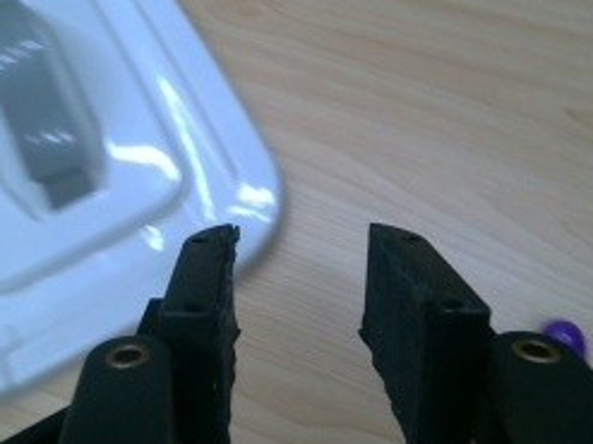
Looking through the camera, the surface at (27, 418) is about 187 mm away.
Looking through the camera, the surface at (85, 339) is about 191 mm away.
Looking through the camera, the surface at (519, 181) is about 229 mm away.
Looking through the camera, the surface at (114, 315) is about 195 mm away.
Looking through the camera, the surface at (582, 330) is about 204 mm away.
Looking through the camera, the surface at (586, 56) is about 256 mm away.
